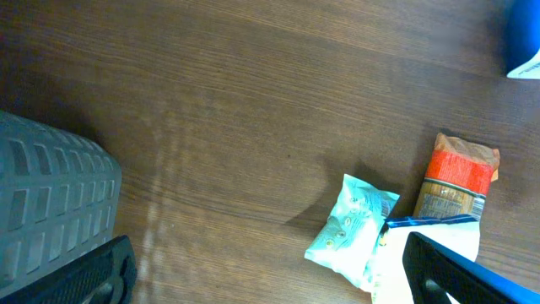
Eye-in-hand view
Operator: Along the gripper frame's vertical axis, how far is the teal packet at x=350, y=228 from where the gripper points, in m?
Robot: The gripper should go 0.162 m down.
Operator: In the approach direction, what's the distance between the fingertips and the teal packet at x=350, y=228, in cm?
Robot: Something like 19.3 cm.
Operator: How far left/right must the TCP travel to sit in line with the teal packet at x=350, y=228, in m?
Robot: 0.099 m to the right, more or less.
